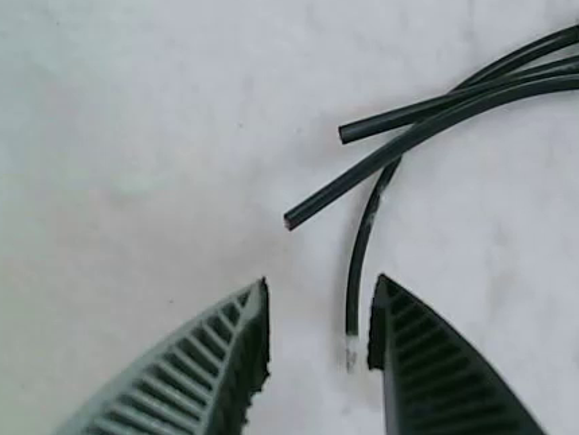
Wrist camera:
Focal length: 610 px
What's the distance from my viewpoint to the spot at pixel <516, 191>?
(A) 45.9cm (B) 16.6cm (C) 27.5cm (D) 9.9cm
(B) 16.6cm
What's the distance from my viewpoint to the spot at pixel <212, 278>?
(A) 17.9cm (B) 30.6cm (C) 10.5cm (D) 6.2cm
(A) 17.9cm
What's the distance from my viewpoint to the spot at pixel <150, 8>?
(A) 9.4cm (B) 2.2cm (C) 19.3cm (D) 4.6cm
(C) 19.3cm
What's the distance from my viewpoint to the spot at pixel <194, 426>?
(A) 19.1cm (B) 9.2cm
(B) 9.2cm
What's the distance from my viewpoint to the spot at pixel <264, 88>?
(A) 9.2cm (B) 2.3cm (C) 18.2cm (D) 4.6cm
(C) 18.2cm
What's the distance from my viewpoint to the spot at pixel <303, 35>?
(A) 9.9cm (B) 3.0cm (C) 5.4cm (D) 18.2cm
(D) 18.2cm
